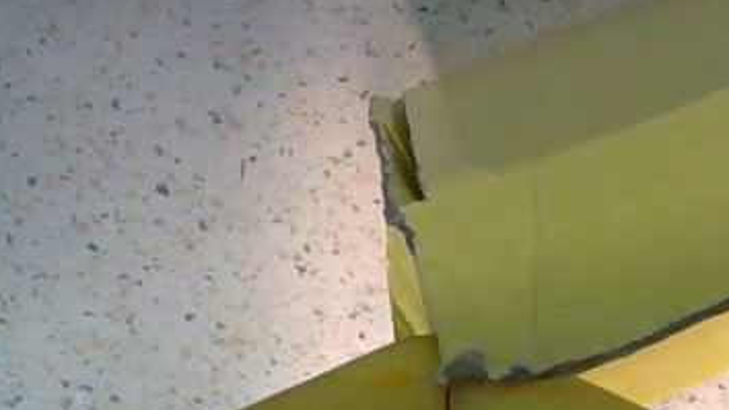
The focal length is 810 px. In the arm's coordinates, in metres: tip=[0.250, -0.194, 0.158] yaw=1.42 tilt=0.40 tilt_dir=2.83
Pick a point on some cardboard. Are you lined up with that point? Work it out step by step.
Cardboard: at (647, 198)
Going straight down, the gripper lands at: (420, 164)
Offset right in the image ≈ 0.025 m
Offset up in the image ≈ 0.020 m, ignoring height (the point only appears below the landing spot because of the viewpoint)
Image right, in the arm's axes = (cos(yaw), sin(yaw)) = (cos(1.42), sin(1.42)) = (0.150, 0.989)
Image up, in the arm's axes = (-sin(yaw), cos(yaw)) = (-0.989, 0.150)
Move = offset right · image right + offset up · image up = 0.025 · (0.150, 0.989) + 0.020 · (-0.989, 0.150) = (-0.016, 0.028) m
Goal = tip + move = (0.250, -0.194) + (-0.016, 0.028) = (0.234, -0.166) m
Distance to move = √((-0.016)² + 0.028²) = 0.032 m
Lined up (within 0.02 m)? 0.032 ≥ 0.02, so no
